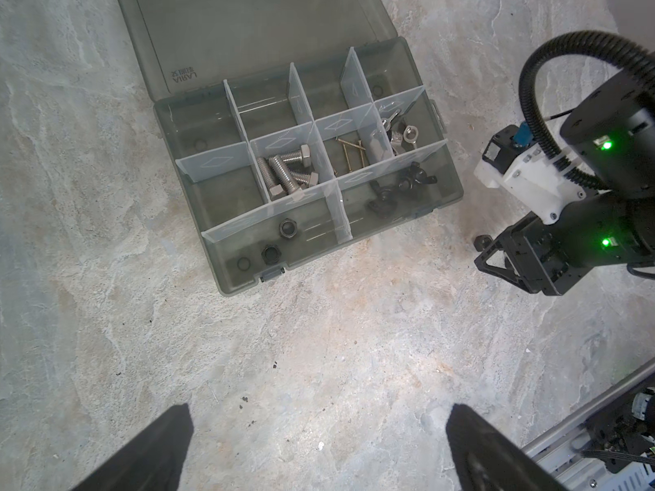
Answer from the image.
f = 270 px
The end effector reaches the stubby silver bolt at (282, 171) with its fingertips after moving 3.8 centimeters left, 3.4 centimeters up and 25.9 centimeters forward.
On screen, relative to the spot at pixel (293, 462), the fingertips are higher.
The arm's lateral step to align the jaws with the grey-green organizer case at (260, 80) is 6.1 centimeters left.
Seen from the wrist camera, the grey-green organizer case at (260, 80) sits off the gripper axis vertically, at 11.9 centimeters up.
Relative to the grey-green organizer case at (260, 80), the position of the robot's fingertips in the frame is lower.
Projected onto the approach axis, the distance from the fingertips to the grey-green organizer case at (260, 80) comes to 29.5 centimeters.
